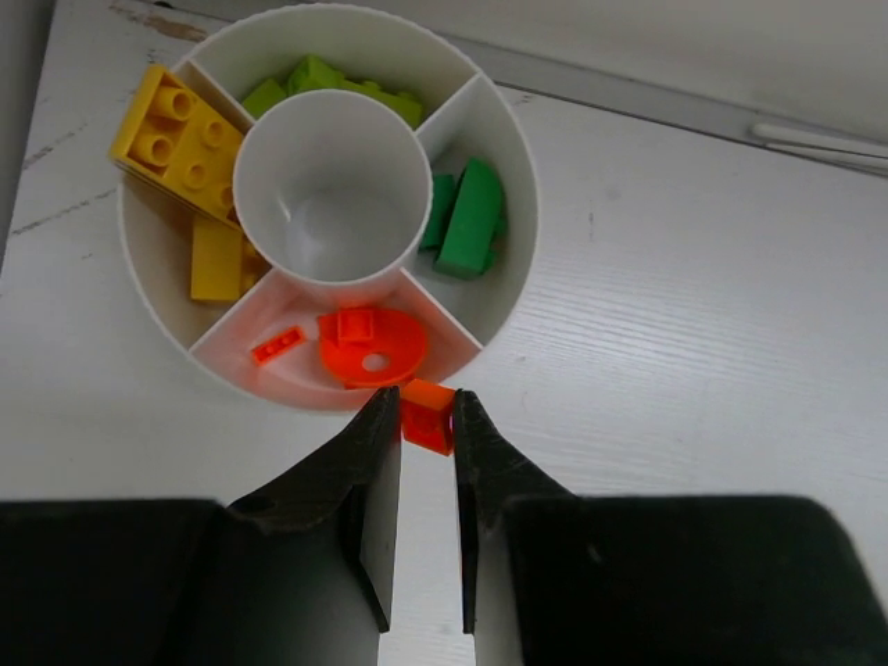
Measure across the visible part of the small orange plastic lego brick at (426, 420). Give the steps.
Real span ≈ 1.9 cm
Endpoints: (426, 447), (428, 381)
Apparent span = √((428 − 426)² + (447 − 381)²) = 66 px
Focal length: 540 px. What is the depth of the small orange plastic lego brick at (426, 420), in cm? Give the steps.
Distance = focal length × real span / apparent span = 540 × 1.9 / 66 = 15.5 cm
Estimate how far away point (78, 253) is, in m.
0.267
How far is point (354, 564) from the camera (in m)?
0.069
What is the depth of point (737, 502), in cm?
3.4
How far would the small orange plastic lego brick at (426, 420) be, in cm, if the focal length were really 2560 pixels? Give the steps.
Distance = focal length × real span / apparent span = 2560 × 1.9 / 66 = 73.7 cm
